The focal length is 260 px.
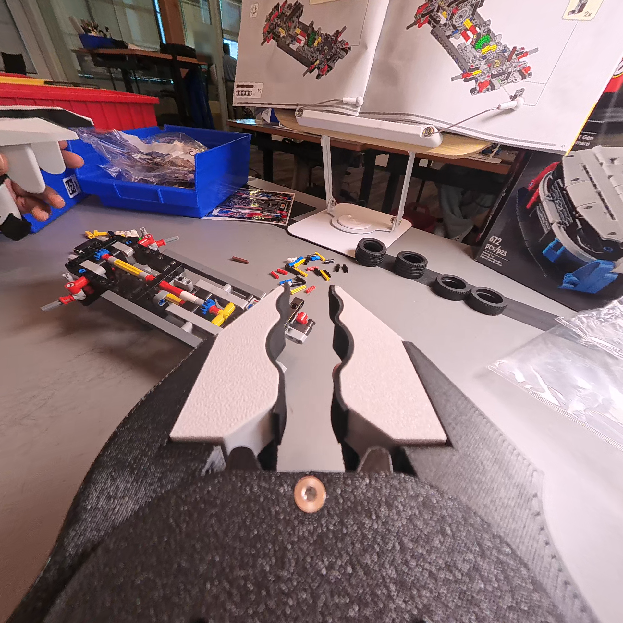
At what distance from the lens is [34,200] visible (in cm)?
28.4

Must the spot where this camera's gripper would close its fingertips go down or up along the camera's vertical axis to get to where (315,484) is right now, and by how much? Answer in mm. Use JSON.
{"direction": "down", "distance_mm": 49}

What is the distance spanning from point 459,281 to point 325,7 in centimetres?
40.0

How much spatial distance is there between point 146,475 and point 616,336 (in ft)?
1.254

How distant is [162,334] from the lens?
25.0 cm

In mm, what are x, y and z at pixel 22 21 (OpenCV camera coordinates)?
(-5362, -5381, 4845)

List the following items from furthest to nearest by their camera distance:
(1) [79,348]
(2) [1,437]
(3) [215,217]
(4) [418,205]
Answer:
1. (4) [418,205]
2. (3) [215,217]
3. (1) [79,348]
4. (2) [1,437]

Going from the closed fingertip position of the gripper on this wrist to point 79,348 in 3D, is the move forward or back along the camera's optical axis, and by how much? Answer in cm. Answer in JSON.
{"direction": "forward", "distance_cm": 7.8}

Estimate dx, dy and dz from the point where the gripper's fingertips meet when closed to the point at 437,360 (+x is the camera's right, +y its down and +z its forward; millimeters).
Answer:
(122, 62, 100)

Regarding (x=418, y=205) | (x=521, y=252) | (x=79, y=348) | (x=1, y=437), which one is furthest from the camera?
(x=418, y=205)

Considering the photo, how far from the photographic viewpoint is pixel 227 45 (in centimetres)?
469.9

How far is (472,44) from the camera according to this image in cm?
28.9

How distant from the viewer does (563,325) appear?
268 mm

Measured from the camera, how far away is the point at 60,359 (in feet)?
0.721

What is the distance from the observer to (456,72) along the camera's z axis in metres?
0.298

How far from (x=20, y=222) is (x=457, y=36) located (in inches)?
20.67

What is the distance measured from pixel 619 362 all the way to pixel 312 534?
332mm

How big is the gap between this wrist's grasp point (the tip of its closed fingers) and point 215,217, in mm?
400

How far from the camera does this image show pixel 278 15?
1.235 ft

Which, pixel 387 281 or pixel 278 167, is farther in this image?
pixel 278 167

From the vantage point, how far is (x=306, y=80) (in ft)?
1.227

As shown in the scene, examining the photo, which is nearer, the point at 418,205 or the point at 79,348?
the point at 79,348

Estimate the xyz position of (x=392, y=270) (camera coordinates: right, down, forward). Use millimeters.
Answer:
(118, -60, 380)

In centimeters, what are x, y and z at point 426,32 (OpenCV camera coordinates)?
(13.3, -32.3, 30.3)

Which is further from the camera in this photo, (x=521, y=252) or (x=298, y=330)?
(x=521, y=252)

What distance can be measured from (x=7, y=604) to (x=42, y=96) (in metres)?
0.869

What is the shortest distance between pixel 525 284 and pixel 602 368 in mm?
179
